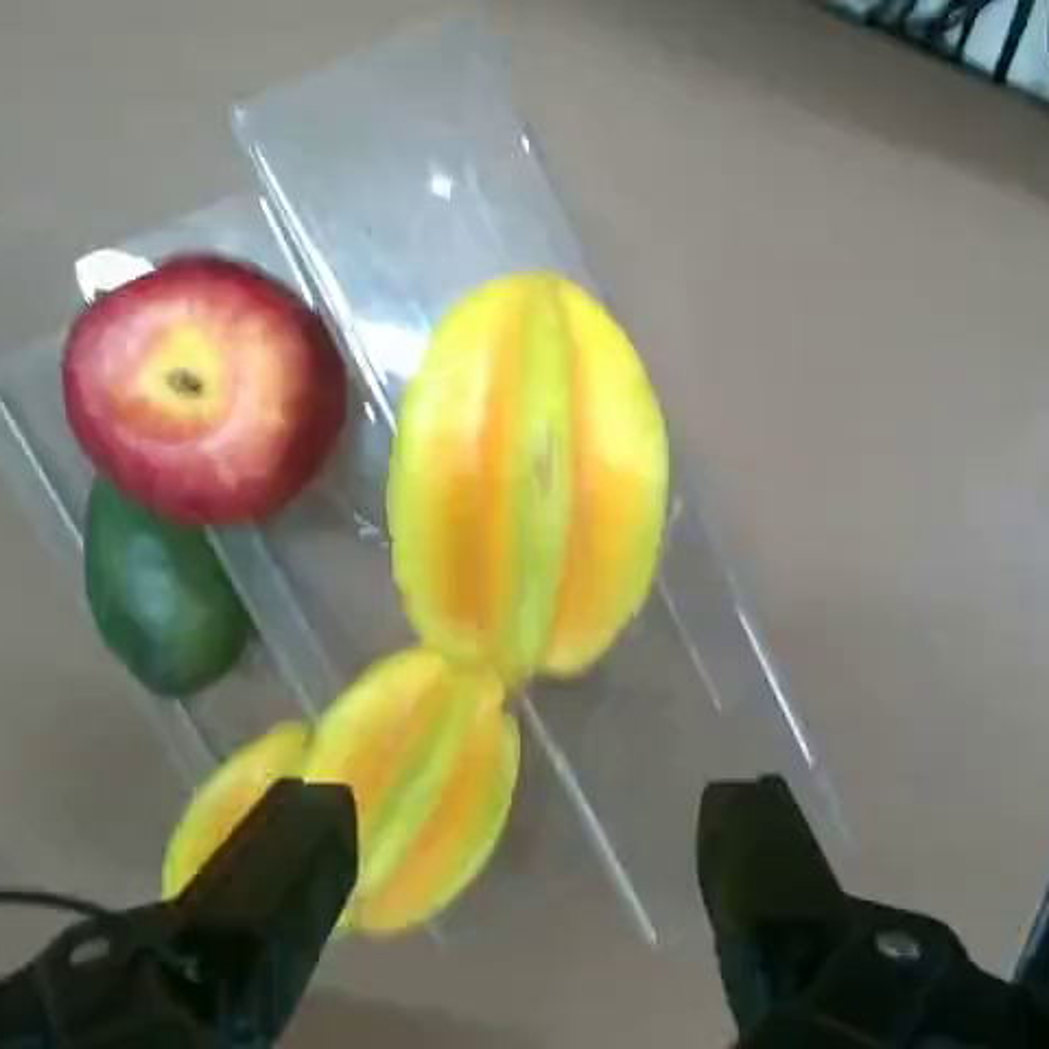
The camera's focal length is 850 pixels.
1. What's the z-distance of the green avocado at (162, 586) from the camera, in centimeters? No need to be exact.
~31 cm
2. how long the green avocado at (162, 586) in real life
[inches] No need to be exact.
~4 in
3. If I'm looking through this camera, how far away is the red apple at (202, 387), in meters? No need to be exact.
~0.23 m
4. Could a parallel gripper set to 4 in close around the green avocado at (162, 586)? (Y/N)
Y
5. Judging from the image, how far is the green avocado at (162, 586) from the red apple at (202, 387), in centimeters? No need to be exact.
~11 cm
